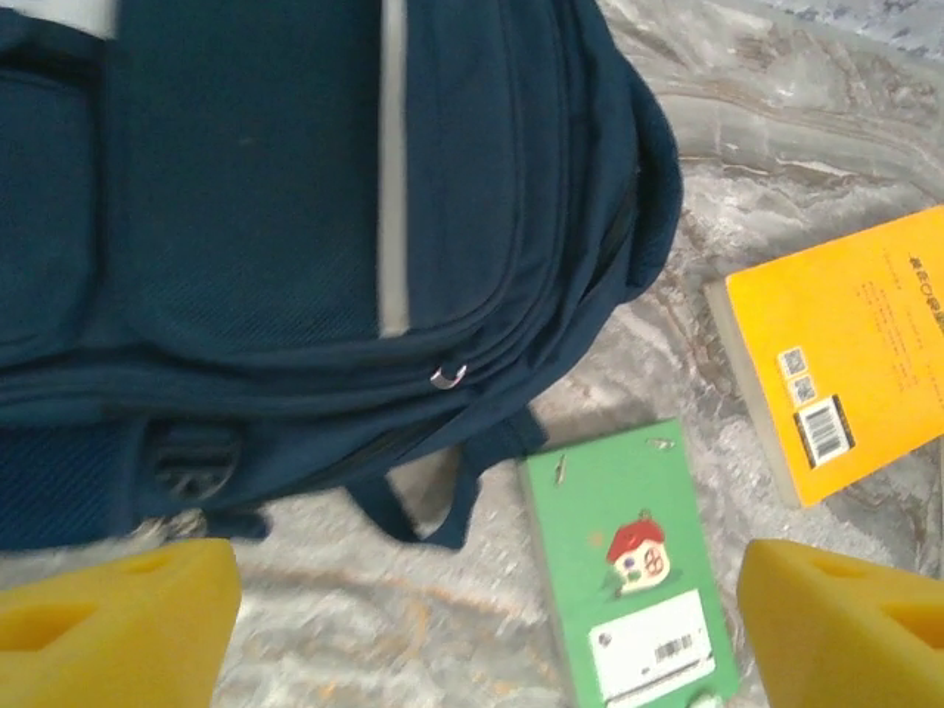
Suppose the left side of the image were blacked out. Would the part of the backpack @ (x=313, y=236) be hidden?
Yes

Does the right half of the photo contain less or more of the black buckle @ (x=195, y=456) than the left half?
Less

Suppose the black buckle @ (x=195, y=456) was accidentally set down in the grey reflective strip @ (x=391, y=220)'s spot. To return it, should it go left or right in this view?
Left

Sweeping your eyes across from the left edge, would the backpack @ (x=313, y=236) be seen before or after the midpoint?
Before

